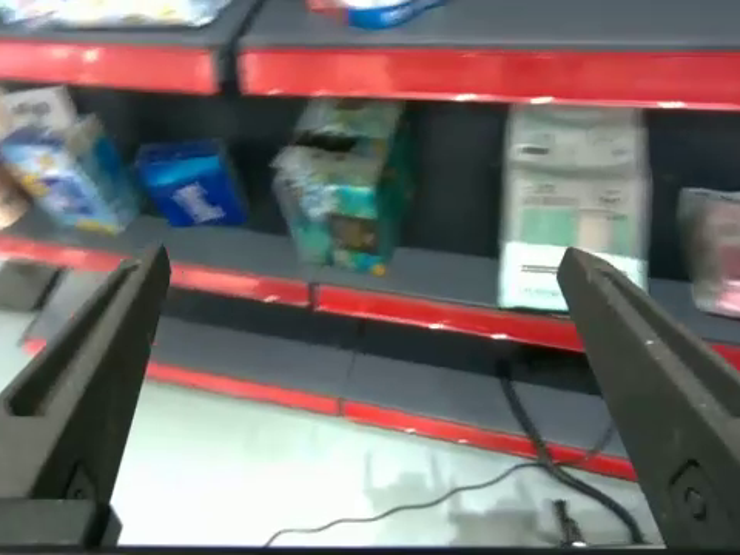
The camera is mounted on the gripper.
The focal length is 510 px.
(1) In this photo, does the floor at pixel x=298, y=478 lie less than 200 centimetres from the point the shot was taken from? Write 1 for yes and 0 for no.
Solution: 1
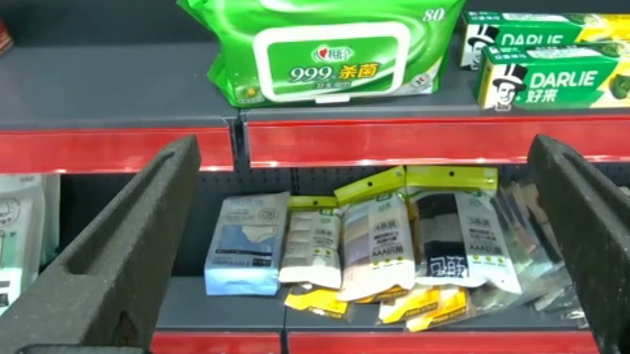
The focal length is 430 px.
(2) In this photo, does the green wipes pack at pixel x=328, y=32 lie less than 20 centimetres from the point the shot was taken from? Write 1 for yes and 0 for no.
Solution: 0
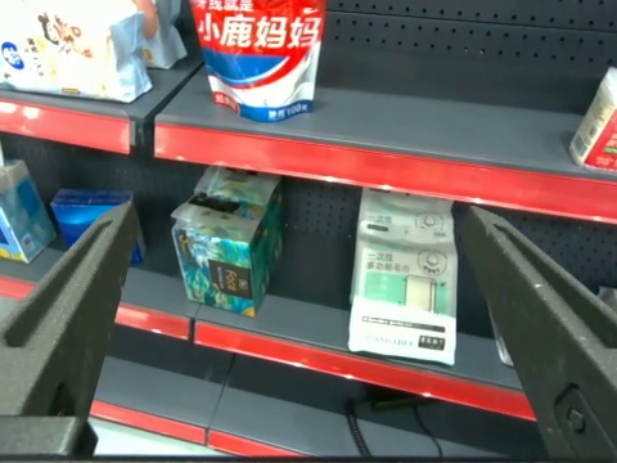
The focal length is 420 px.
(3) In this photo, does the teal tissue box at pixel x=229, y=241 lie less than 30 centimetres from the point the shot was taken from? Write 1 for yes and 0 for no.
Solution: 0
